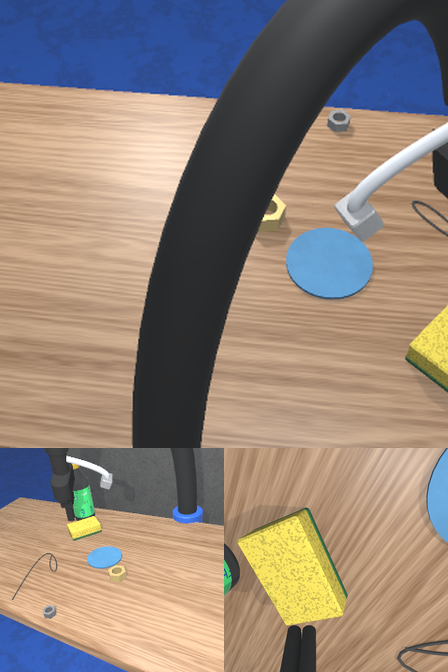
Operator: From this vantage point, how far off is the point at x=415, y=669, in mm?
Robot: about 235 millimetres
Operator: From this vantage point, how far off is the point at x=232, y=624, in mm?
Robot: about 263 millimetres
Operator: From this vantage point, how far off is the point at x=358, y=652, in mm?
Robot: about 240 millimetres
